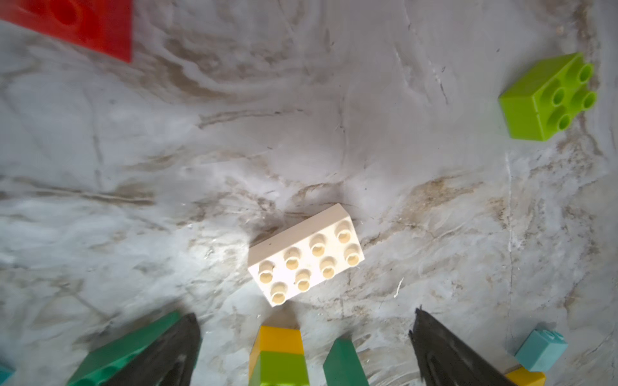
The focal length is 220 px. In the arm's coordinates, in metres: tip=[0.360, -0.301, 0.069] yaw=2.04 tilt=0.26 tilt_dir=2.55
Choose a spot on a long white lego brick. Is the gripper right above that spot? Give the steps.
Long white lego brick: at (301, 258)
Going straight down, the gripper lands at: (292, 273)
Error right in the image ≈ 0.005 m
Error up in the image ≈ 0.008 m
Image right, in the arm's axes = (cos(yaw), sin(yaw)) = (cos(2.04), sin(2.04)) = (-0.452, 0.892)
Image up, in the arm's axes = (-sin(yaw), cos(yaw)) = (-0.892, -0.452)
Move = error right · image right + error up · image up = 0.005 · (-0.452, 0.892) + 0.008 · (-0.892, -0.452) = (-0.009, 0.001) m
New position = tip + move = (0.360, -0.301) + (-0.009, 0.001) = (0.351, -0.300) m
Length of the move = √((-0.009)² + 0.001²) = 0.009 m
Lined up (within 0.02 m)? 0.009 < 0.02, so yes
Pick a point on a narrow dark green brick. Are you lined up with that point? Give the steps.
Narrow dark green brick: at (344, 373)
Going straight down, the gripper lands at: (292, 273)
Error right in the image ≈ 0.036 m
Error up in the image ≈ -0.087 m
Image right, in the arm's axes = (cos(yaw), sin(yaw)) = (cos(2.04), sin(2.04)) = (-0.452, 0.892)
Image up, in the arm's axes = (-sin(yaw), cos(yaw)) = (-0.892, -0.452)
Move = error right · image right + error up · image up = 0.036 · (-0.452, 0.892) + (-0.087) · (-0.892, -0.452) = (0.061, 0.071) m
New position = tip + move = (0.360, -0.301) + (0.061, 0.071) = (0.421, -0.230) m
Length of the move = √(0.061² + 0.071²) = 0.094 m
Lined up (within 0.02 m)? 0.094 ≥ 0.02, so no
